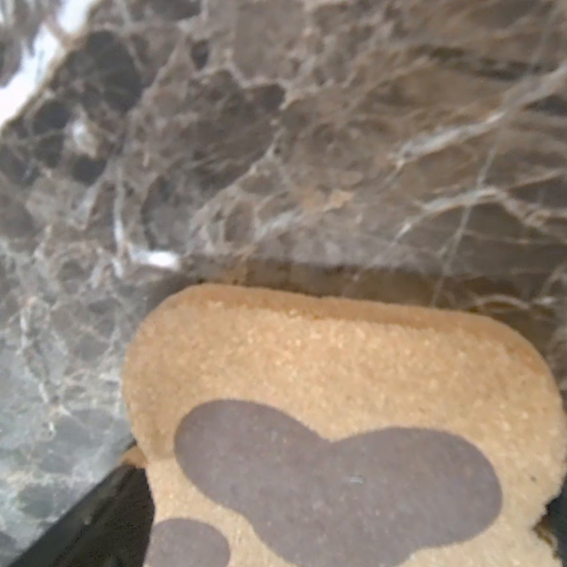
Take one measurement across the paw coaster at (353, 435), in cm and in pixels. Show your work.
Physical size ~ 8.6 cm
Edge pixels: (146, 463), (566, 463)
Apparent size = 566 - 146 = 420 px
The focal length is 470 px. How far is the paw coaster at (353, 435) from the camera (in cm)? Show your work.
Distance from the camera = focal length * physical size / apparent size = 470 * 8.6 / 420 = 9.6 cm
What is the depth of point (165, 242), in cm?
9.3
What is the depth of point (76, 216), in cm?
9.4
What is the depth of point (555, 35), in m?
0.071
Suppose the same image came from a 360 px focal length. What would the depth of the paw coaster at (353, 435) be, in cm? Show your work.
Distance from the camera = focal length * physical size / apparent size = 360 * 8.6 / 420 = 7.4 cm
